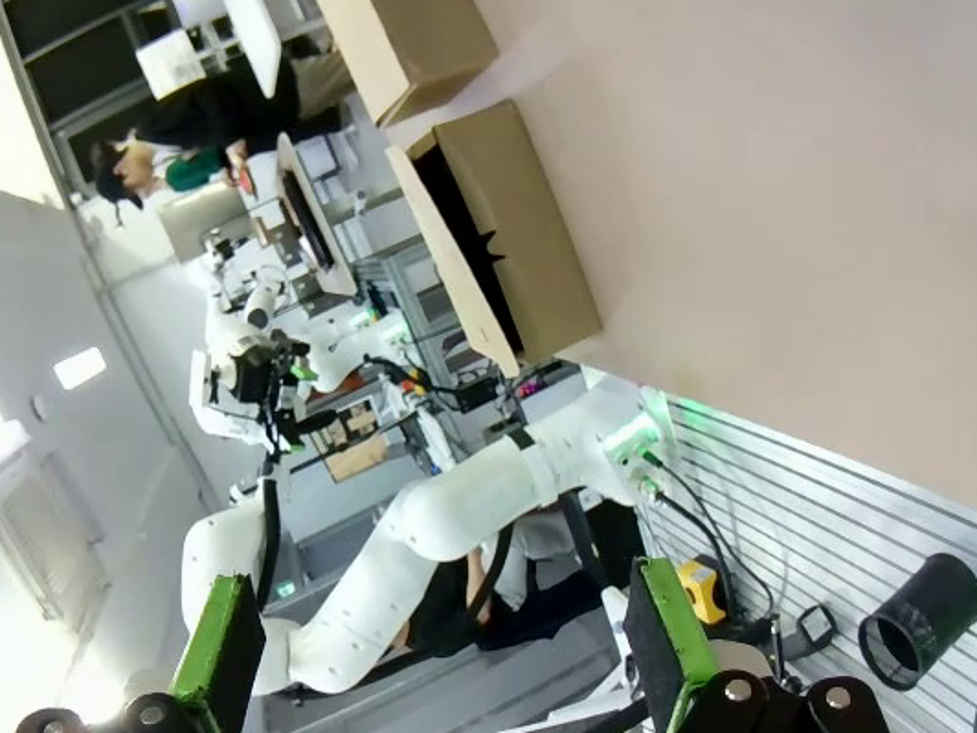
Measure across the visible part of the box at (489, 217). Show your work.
True span ≈ 23.6 cm
Opposite edges: (448, 124), (550, 356)
Span in pixels = sqrt((550 - 448)^2 + (356 - 124)^2) = 253 px
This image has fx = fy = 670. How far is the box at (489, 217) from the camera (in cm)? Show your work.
Depth = focal length * true span / span in pixels = 670 * 23.6 / 253 = 62.5 cm
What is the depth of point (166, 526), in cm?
448.6
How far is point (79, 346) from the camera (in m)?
4.569
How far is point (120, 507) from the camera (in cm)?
392.2
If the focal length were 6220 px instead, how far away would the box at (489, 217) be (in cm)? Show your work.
Depth = focal length * true span / span in pixels = 6220 * 23.6 / 253 = 580.2 cm
